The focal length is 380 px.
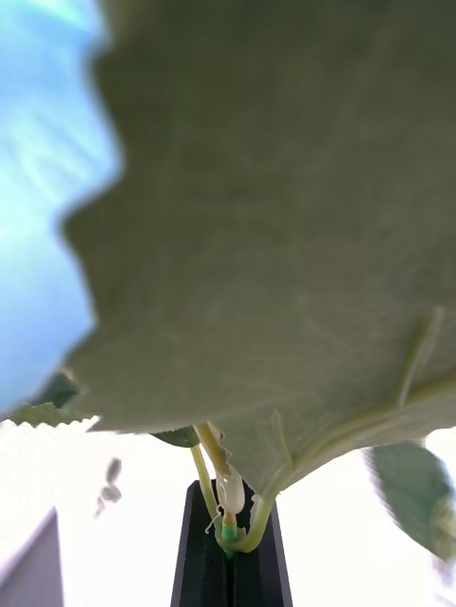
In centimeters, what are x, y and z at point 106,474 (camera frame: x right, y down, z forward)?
(-23.0, 33.7, 73.4)

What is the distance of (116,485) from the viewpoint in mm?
683

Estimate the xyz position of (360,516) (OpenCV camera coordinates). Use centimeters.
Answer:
(12.6, 19.5, 34.0)

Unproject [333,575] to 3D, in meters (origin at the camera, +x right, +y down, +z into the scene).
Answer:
(0.098, 0.239, 0.326)

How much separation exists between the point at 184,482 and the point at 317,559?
252 millimetres

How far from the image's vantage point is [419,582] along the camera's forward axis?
0.280 m

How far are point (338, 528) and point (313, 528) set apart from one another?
2.8cm

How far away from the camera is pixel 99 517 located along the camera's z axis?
0.658m

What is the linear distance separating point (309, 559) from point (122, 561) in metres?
0.328

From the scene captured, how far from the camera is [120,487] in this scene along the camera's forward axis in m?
0.673

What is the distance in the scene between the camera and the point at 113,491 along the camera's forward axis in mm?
674

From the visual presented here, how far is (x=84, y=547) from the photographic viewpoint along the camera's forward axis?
0.634 metres

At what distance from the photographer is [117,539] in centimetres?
58.3

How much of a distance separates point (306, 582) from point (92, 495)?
524 millimetres

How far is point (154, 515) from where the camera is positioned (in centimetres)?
55.1

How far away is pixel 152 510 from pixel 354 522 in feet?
1.109

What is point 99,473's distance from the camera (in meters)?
0.763
